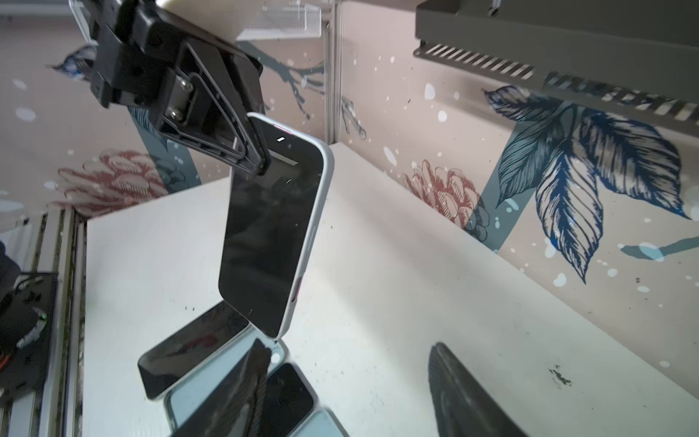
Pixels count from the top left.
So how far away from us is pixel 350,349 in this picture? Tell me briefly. The distance between the lens and pixel 350,349 is 0.386 m.
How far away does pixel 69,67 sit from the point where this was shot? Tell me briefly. Looking through the camera, pixel 69,67 is about 0.472 m away.
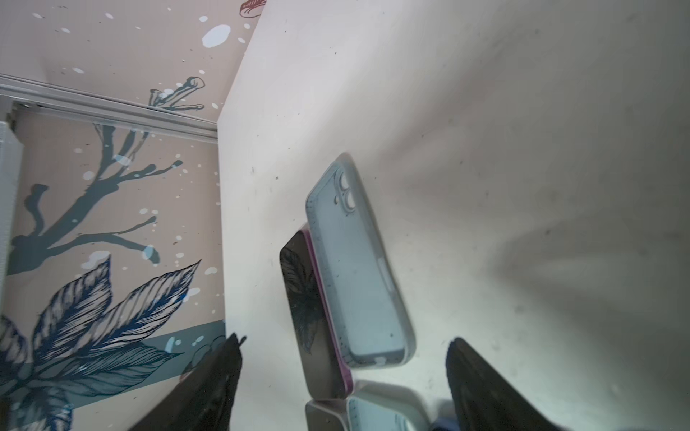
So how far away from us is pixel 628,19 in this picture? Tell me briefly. The distance between the lens and pixel 628,19 is 0.088 m.
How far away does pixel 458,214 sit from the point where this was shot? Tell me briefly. Looking through the camera, pixel 458,214 is about 0.135 m away.
